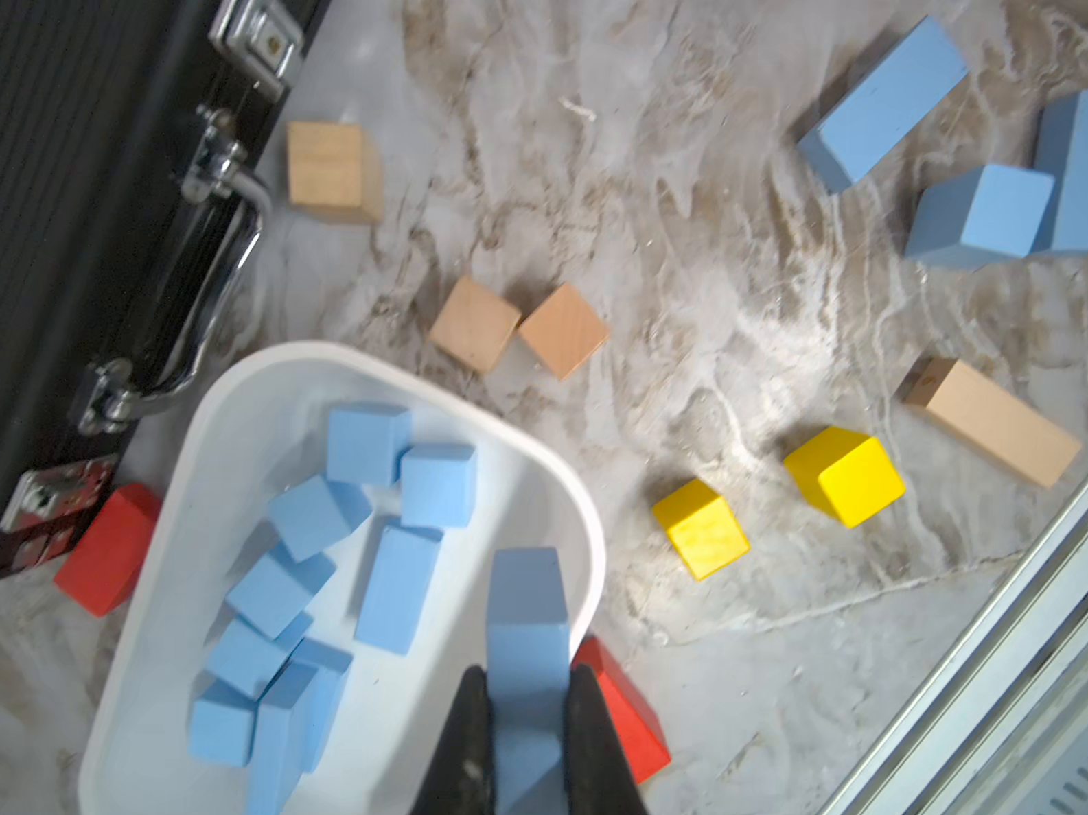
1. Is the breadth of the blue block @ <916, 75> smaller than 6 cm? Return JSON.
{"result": true}
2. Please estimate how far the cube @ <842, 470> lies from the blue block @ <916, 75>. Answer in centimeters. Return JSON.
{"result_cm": 15.9}
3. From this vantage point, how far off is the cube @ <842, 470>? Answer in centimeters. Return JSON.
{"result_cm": 20.3}
